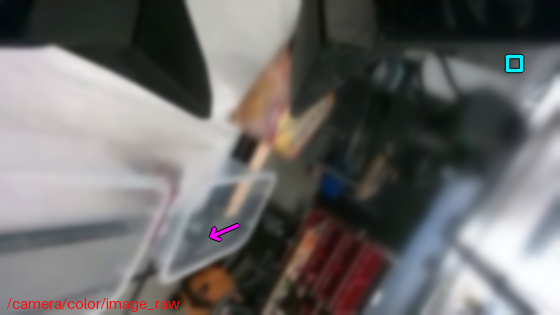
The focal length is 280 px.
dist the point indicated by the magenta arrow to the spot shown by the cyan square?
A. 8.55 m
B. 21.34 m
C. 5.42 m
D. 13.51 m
C
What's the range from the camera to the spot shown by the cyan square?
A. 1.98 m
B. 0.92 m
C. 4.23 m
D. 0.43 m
C
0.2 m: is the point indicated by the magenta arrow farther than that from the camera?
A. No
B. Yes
B
